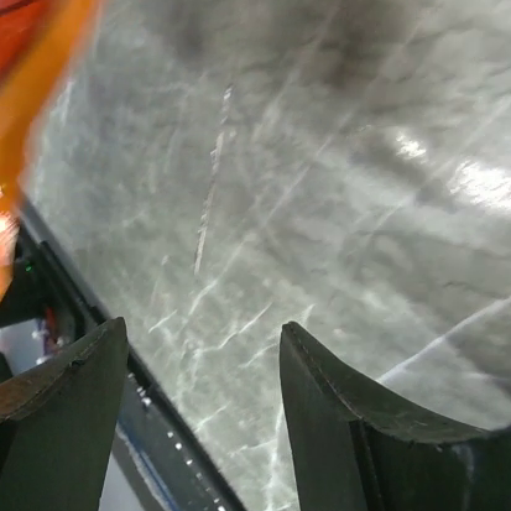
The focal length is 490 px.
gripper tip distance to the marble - 7.9 centimeters
